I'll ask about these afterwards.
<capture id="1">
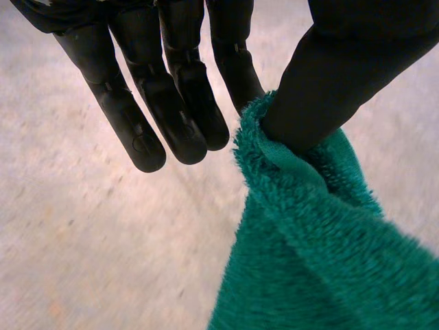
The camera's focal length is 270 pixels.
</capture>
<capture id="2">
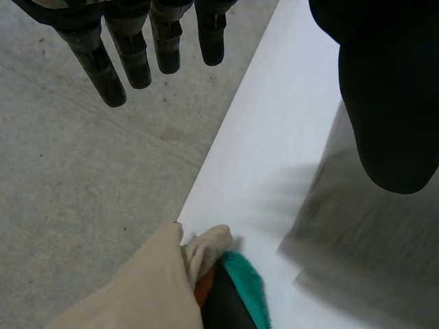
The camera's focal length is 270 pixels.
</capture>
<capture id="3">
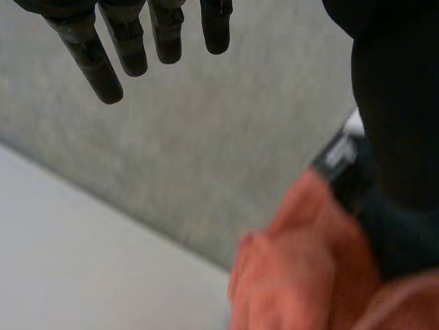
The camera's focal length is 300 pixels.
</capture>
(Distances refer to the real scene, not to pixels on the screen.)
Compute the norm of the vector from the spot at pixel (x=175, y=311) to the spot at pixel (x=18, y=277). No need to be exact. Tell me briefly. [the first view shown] Best guess: 0.31 m.
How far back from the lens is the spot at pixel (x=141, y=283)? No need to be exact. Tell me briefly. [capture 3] Its depth is about 0.50 m.
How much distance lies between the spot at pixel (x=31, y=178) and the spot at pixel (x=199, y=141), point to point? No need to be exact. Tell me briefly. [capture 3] About 0.30 m apart.
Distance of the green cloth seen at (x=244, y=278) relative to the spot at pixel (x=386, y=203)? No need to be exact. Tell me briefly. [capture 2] I get 0.15 m.
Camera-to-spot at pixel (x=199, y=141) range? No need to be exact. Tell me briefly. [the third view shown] About 0.57 m.
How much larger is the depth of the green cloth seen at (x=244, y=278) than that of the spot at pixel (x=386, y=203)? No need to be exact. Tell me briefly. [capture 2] by 0.08 m
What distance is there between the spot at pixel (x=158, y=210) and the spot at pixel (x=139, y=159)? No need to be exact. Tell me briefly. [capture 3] I get 0.11 m.
